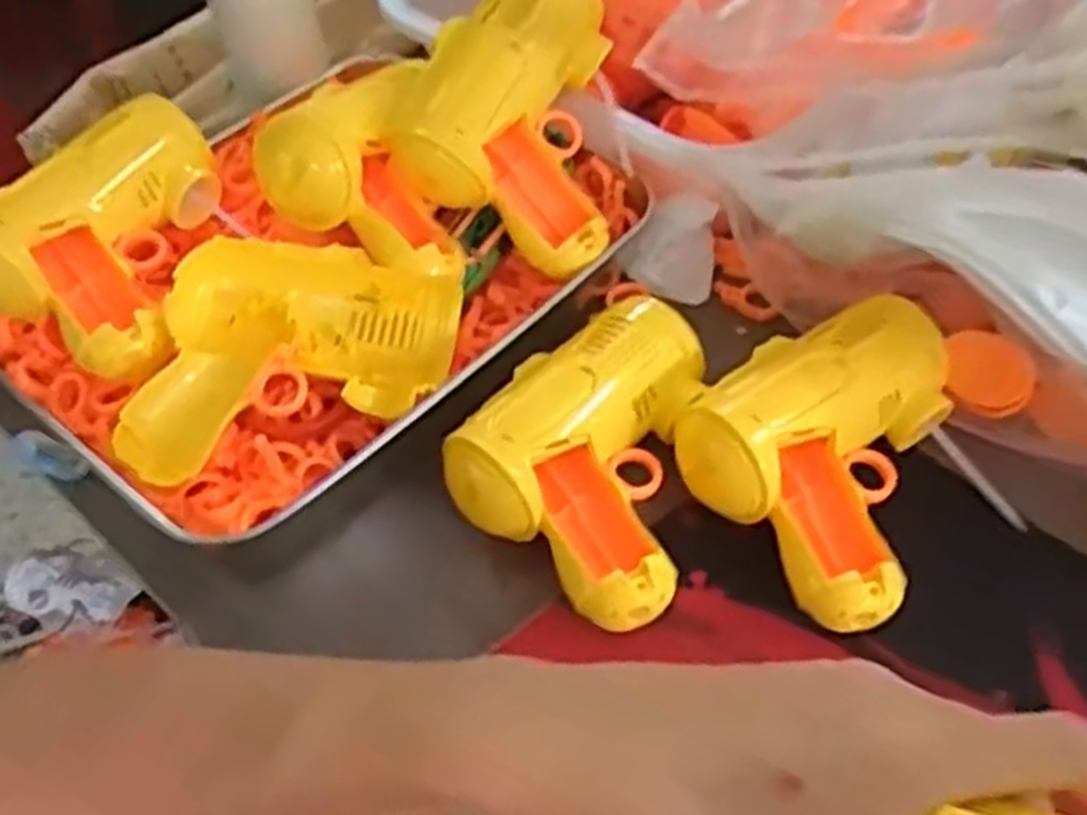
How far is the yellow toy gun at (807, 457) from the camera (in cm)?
46.1
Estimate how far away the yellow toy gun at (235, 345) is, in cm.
48.4
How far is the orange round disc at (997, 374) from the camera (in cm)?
49.4
